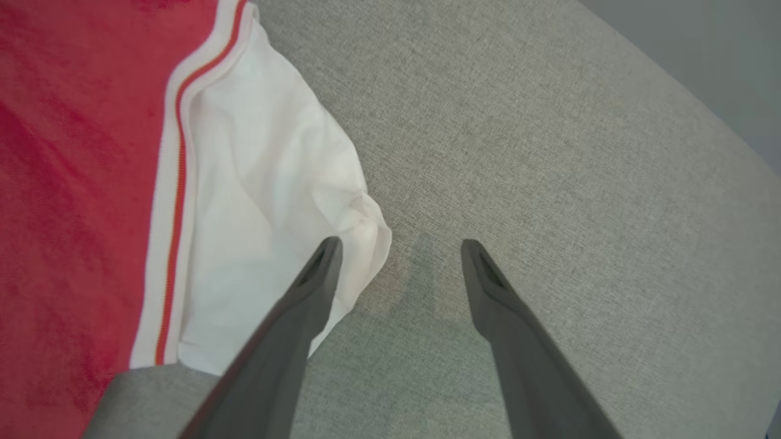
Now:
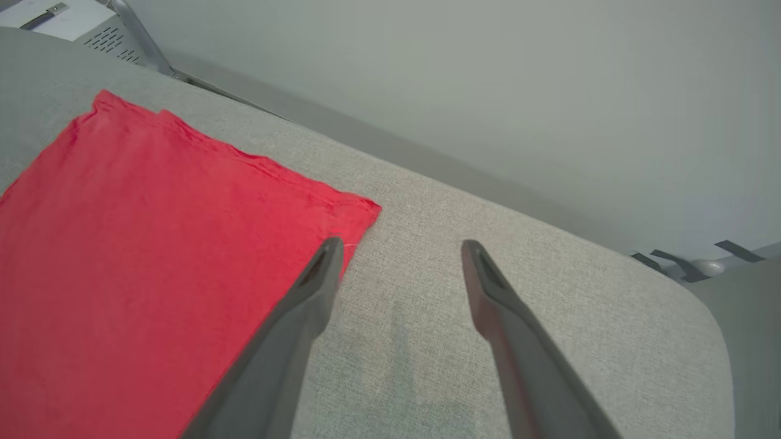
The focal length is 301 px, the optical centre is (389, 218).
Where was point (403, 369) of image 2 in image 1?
[482, 240]
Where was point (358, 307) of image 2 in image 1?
[425, 138]
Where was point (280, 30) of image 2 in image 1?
out of view
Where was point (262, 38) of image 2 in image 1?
out of view
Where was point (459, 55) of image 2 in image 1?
out of view
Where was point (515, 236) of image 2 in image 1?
[660, 80]
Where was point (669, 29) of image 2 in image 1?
out of view
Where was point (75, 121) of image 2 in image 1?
out of view
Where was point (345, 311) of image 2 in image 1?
[404, 141]
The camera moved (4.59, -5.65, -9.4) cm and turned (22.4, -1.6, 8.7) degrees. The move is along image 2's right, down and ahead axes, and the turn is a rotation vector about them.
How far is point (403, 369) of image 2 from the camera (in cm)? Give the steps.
Match in image 1: (482, 240)
Lens distortion: small
Without the rotation = (482, 240) rotated by (-22.4, 1.6, -8.7) degrees = (514, 351)
Disparity in x = 514 - 403 = 111 px
Pixels from centre = 514 - 389 = 125 px
Depth = (focal length * move right - pixels from centre * move ahead) / disparity = (301 * 4.59 - 125 * (-9.4)) / 111 = (1381.59 - (-1175)) / 111 = 2556.59 / 111 = 23.0 cm
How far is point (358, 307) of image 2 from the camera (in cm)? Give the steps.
Match in image 1: (425, 138)
Lens distortion: small
Without the rotation = (425, 138) rotated by (-22.4, 1.6, -8.7) degrees = (429, 252)
Disparity in x = 429 - 358 = 71 px
Pixels from centre = 429 - 389 = 40 px
Depth = (focal length * move right - pixels from centre * move ahead) / disparity = (301 * 4.59 - 40 * (-9.4)) / 71 = (1381.59 - (-376)) / 71 = 1757.59 / 71 = 24.8 cm
